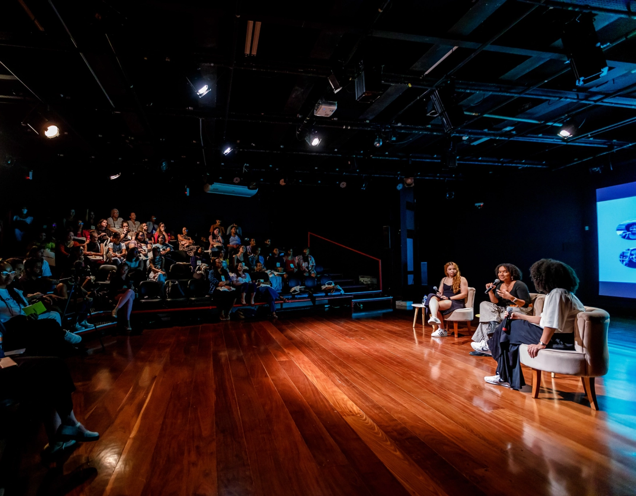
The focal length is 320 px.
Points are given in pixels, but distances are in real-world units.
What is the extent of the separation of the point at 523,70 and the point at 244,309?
6562 millimetres

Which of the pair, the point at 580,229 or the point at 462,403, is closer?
the point at 462,403

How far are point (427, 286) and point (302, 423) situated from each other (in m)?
6.95

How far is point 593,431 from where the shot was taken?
221 cm

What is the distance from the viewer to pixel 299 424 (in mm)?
2344

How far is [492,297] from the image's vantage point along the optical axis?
4.18 metres

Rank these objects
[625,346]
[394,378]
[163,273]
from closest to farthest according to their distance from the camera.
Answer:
1. [394,378]
2. [625,346]
3. [163,273]

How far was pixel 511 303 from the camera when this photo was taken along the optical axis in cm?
375

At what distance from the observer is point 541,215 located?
27.2 ft

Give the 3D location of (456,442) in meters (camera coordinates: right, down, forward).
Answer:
(0.91, 1.29, 2.10)

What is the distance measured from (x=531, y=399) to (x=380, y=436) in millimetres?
1561

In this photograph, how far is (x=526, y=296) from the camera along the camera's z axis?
379cm

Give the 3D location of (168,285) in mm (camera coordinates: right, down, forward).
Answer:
(-3177, 793, 6746)

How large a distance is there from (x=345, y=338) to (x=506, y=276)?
8.33 ft

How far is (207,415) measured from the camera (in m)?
2.51

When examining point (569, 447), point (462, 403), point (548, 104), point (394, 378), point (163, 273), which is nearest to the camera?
point (569, 447)

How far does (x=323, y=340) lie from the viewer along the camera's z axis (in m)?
5.02

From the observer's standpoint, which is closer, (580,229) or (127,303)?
(127,303)

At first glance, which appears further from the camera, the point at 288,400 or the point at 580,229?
the point at 580,229

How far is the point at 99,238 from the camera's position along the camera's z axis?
24.0ft

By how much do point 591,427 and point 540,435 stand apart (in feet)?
1.51

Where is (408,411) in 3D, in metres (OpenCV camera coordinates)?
(0.73, 1.32, 2.56)

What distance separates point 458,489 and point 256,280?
667 cm
